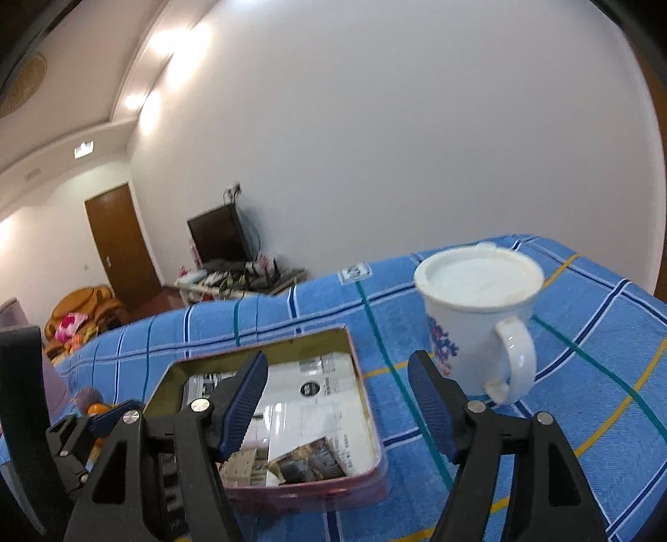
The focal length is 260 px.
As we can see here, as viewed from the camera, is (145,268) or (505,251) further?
(145,268)

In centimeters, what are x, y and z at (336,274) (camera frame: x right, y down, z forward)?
(0.0, -1.6, 31.4)

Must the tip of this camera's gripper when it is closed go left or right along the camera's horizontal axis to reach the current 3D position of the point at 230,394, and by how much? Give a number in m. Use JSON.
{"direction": "left", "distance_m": 0.039}

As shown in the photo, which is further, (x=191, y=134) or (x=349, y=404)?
(x=191, y=134)

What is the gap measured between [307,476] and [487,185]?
110.3cm

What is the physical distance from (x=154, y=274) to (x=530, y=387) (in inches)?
190.04

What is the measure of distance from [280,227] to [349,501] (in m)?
1.619

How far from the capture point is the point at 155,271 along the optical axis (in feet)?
11.966

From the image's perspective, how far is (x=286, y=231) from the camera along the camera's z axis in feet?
5.205

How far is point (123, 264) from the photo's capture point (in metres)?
3.136

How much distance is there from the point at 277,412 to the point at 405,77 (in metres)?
1.221

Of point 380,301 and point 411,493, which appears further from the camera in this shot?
point 380,301

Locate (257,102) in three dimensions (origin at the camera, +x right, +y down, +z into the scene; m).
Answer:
(-0.492, -1.151, 1.231)

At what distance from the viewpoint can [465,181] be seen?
900 millimetres

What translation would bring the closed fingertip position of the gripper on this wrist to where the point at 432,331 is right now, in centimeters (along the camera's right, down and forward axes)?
(7.1, -0.4, 5.4)

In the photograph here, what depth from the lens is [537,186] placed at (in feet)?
2.375

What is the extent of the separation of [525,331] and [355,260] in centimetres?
128.8

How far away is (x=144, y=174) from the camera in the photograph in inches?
102.57

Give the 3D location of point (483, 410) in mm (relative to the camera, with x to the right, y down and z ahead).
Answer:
(49, 41, 68)

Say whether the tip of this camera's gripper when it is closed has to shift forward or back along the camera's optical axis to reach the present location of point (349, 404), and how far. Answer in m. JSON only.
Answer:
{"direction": "forward", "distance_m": 0.077}

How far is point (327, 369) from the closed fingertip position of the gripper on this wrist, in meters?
0.130

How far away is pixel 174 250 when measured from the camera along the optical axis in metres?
2.846

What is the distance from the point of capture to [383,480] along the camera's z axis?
10.9 centimetres

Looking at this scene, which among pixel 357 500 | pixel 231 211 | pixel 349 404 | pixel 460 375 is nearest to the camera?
pixel 357 500

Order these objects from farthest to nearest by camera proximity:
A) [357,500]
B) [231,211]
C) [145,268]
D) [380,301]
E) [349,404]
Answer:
[145,268] → [231,211] → [380,301] → [349,404] → [357,500]

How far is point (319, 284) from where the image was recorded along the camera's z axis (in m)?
0.308

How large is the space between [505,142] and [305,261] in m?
1.299
